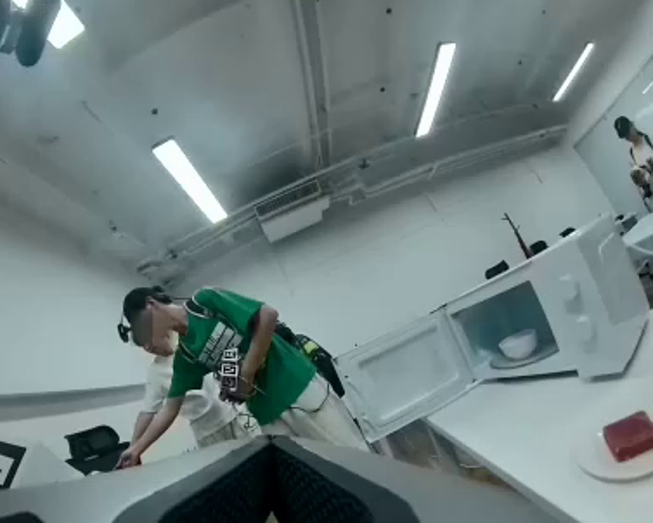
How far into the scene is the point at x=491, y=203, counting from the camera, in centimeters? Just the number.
420.8
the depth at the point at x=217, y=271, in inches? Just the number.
153.4
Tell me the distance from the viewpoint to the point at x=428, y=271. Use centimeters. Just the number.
384.2
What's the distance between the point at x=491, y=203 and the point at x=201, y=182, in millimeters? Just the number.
4328
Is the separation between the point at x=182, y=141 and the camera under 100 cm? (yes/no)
no
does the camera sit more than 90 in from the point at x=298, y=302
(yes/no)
yes
